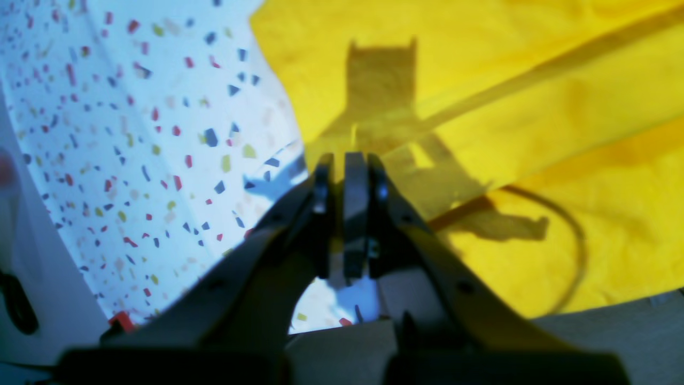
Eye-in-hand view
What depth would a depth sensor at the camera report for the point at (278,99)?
19 centimetres
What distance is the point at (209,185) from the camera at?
24 centimetres
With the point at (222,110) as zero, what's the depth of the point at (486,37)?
-7 centimetres
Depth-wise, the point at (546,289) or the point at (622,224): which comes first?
The point at (622,224)
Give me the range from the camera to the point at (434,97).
15 centimetres
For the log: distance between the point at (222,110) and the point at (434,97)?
15 centimetres
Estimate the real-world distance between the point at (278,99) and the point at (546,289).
19 centimetres
